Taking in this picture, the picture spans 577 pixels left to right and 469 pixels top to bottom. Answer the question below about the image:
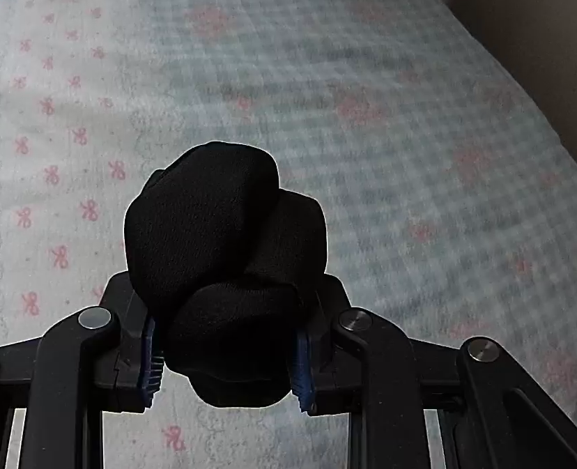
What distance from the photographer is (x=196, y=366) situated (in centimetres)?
9.0

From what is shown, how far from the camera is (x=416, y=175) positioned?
33.0 centimetres

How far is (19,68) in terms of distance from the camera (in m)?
0.295

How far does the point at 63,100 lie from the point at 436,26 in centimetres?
39.2

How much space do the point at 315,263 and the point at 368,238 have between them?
21.2 cm

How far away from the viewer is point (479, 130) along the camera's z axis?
366 millimetres

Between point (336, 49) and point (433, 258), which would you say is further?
point (336, 49)

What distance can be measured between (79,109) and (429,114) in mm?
298

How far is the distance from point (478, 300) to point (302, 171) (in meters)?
0.165

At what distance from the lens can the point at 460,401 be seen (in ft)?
0.253

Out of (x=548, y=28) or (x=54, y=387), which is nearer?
(x=54, y=387)

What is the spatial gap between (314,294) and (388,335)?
0.020 meters

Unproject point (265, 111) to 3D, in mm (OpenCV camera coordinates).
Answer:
(-17, -96, 328)

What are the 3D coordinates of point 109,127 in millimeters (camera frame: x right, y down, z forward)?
(-133, -76, 292)

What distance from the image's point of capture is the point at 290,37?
0.366m

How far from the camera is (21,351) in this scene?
7.5 cm

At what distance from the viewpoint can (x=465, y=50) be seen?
41.3 cm

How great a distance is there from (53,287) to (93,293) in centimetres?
2.7

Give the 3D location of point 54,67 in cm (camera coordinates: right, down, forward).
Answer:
(-19.7, -13.4, 30.2)

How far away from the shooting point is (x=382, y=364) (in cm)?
7.6

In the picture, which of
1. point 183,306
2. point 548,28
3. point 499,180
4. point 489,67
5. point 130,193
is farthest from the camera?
point 548,28

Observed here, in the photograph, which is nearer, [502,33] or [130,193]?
[130,193]

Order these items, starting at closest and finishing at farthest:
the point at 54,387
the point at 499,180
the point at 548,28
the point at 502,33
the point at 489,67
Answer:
1. the point at 54,387
2. the point at 499,180
3. the point at 489,67
4. the point at 548,28
5. the point at 502,33
